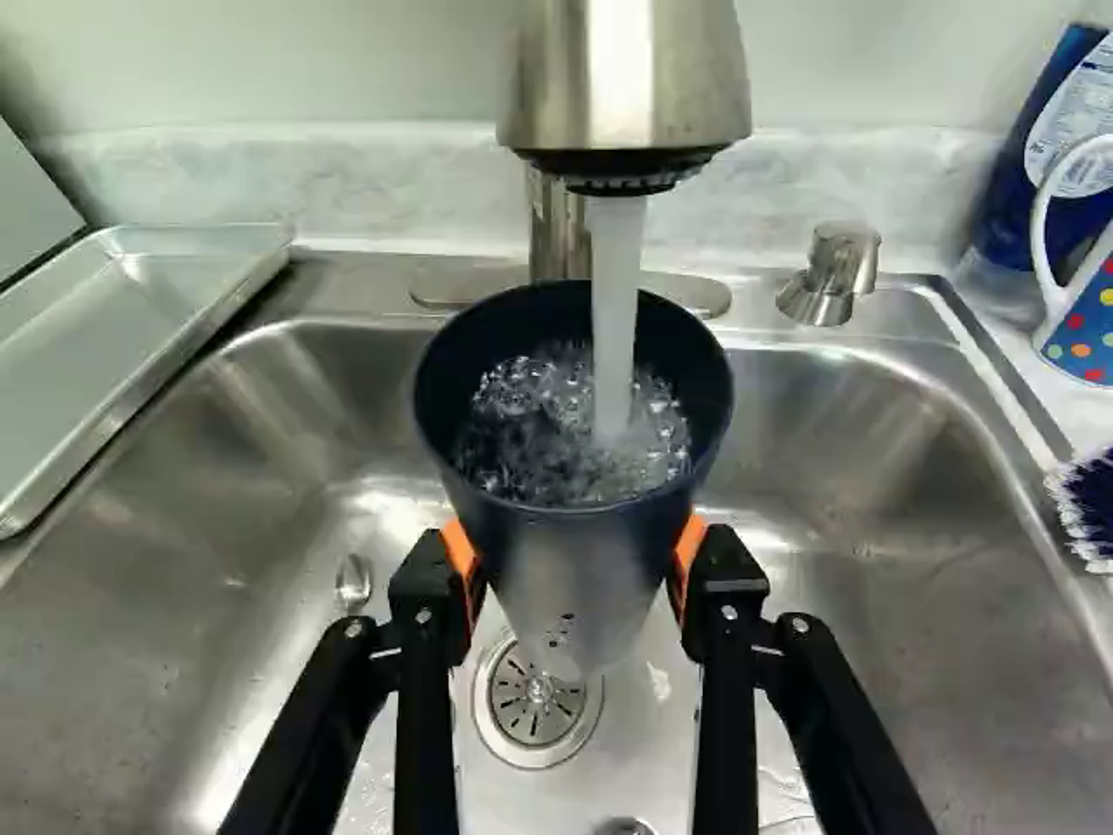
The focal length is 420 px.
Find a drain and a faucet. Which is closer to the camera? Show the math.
Drain: at (534, 717), depth ~ 34.7 cm
Faucet: at (818, 296), depth ~ 30.5 cm
Depths: 30.5 < 34.7
Closer to the camera: faucet
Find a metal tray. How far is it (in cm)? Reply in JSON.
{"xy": [113, 313], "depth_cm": 36.0}
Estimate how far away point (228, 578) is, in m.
0.340
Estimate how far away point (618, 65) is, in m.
0.068
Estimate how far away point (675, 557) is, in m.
0.153
